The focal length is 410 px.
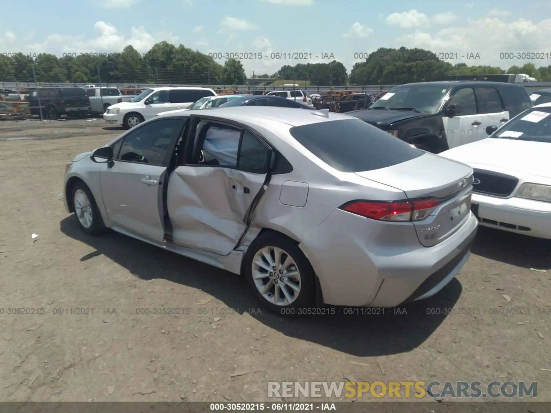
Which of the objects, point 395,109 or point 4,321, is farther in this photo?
point 395,109

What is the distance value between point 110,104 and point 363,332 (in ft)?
85.1

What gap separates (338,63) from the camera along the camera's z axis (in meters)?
40.0

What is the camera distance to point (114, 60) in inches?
1943

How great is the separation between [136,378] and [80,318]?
1.04 m

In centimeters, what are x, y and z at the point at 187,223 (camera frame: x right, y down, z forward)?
(-84, 16, 394)

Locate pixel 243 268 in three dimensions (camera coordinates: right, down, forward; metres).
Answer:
(-0.28, 0.54, 3.60)

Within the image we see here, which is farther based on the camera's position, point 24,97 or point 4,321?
point 24,97

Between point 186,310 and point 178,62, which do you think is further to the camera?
point 178,62

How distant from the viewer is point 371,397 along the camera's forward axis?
260 cm

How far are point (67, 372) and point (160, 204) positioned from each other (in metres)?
1.72

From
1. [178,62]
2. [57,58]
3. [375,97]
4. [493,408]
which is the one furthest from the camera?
[178,62]

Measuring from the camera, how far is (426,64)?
28.4 metres

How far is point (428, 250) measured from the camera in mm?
2963

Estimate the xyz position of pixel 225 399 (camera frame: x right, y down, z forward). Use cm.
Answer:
(-31, 121, 259)

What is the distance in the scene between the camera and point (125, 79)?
3897cm

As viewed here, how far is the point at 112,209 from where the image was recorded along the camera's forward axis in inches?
185

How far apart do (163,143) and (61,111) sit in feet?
73.6

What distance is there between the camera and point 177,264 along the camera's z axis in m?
4.43

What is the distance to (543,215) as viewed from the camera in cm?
414

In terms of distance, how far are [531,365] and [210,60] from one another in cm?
5776

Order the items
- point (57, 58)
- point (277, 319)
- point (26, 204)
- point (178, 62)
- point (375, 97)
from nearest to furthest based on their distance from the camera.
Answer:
1. point (277, 319)
2. point (26, 204)
3. point (375, 97)
4. point (57, 58)
5. point (178, 62)

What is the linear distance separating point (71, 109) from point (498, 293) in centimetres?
2464
